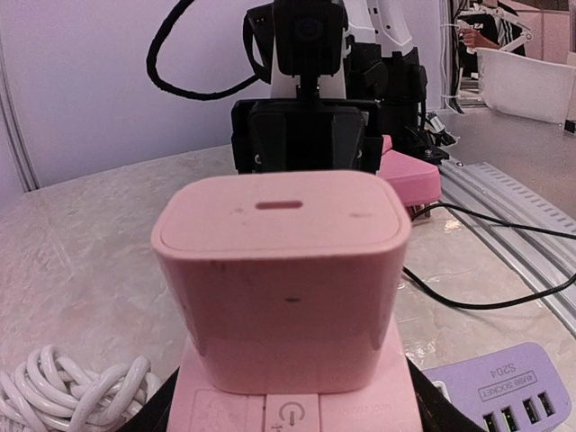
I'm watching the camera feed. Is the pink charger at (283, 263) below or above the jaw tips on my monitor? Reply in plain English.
The pink charger at (283, 263) appears above the jaw tips in the photo.
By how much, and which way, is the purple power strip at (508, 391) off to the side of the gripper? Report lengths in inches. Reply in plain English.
Measured sideways from the fingers, the position of the purple power strip at (508, 391) is 3.8 in right.
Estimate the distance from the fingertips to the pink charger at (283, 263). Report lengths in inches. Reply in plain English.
The Euclidean distance from the gripper fingertips to the pink charger at (283, 263) is 2.6 in.
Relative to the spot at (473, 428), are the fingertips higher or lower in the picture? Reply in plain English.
The fingertips are higher in the picture.
